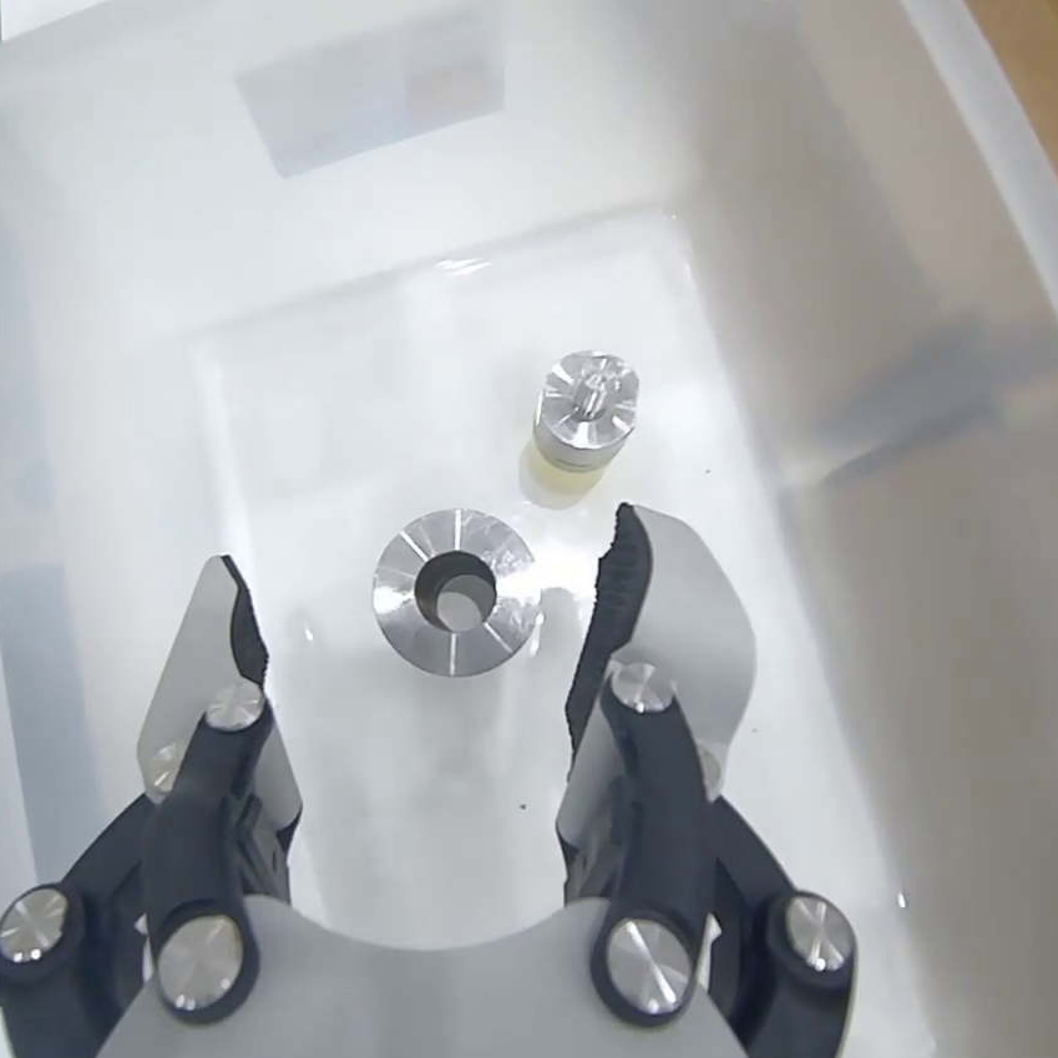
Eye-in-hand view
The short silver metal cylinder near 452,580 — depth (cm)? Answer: The depth is 13.9 cm.
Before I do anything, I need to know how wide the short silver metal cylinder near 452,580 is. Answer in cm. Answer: Something like 3.8 cm.
